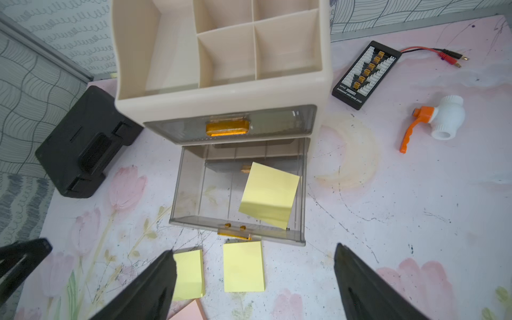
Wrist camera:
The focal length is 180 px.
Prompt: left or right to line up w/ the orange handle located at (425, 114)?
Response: Right, I think.

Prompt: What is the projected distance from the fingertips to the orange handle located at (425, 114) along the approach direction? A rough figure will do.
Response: It's 27 centimeters.

